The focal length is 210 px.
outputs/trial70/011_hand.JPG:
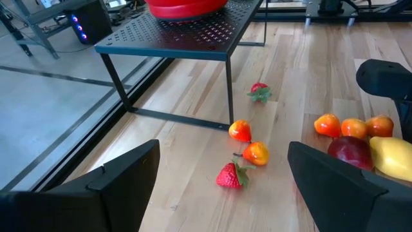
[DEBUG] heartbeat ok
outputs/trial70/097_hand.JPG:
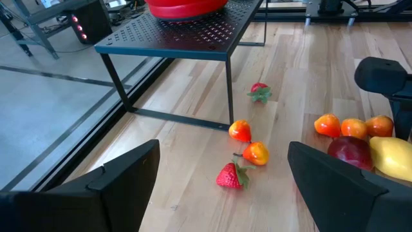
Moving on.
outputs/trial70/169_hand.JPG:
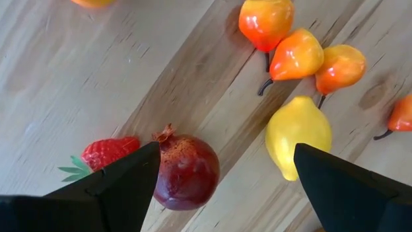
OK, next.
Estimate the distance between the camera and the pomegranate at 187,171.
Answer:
Maybe 12.2cm.
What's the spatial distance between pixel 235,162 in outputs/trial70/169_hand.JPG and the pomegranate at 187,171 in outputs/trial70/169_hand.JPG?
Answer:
approx 6.2cm
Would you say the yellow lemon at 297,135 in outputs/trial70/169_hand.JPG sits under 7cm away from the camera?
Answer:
No
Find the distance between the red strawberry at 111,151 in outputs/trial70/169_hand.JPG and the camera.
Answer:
Looks like 13.1cm.
